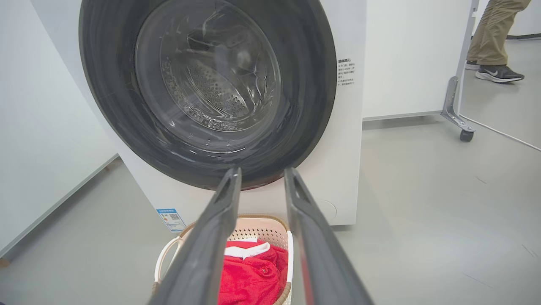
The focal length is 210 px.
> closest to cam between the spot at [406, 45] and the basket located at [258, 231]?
The basket located at [258, 231]
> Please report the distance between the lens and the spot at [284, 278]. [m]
0.471 m
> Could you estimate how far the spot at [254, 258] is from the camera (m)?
0.509 m
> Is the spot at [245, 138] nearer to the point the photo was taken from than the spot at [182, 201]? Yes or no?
Yes
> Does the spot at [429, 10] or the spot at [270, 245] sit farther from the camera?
The spot at [429, 10]
